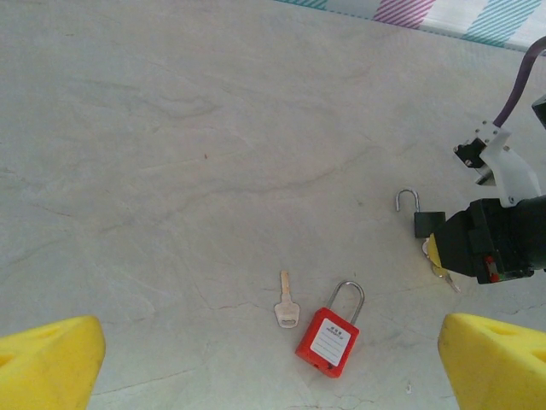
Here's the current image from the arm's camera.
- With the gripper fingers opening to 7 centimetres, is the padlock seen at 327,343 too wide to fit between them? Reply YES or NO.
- NO.
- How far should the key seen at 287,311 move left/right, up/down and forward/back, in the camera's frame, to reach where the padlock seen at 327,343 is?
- Right 3.3 centimetres, then down 2.0 centimetres, then back 2.5 centimetres.
